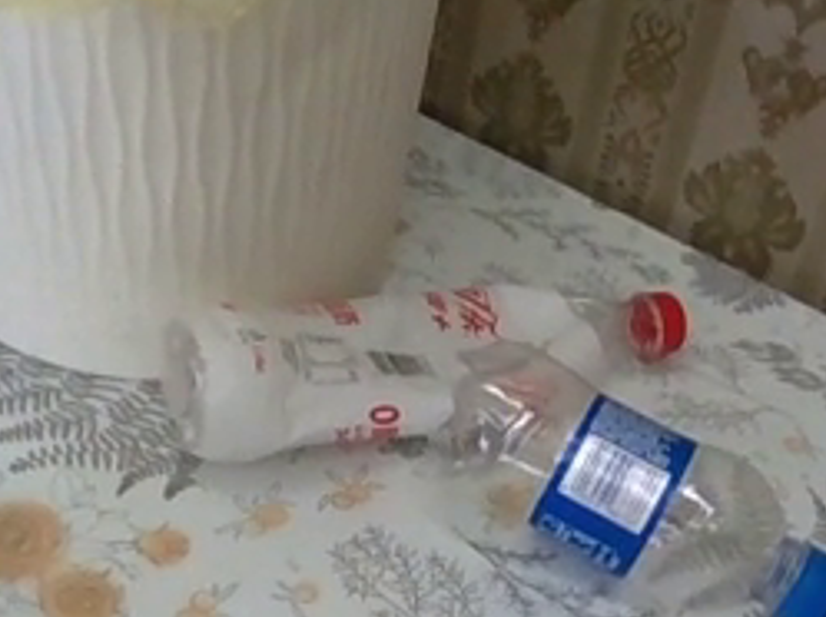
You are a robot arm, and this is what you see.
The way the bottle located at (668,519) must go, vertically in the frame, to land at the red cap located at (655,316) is up.
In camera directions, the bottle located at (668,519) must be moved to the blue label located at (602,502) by 0.023 metres left, 0.006 metres up and 0.002 metres forward.
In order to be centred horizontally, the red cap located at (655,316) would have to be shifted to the left.
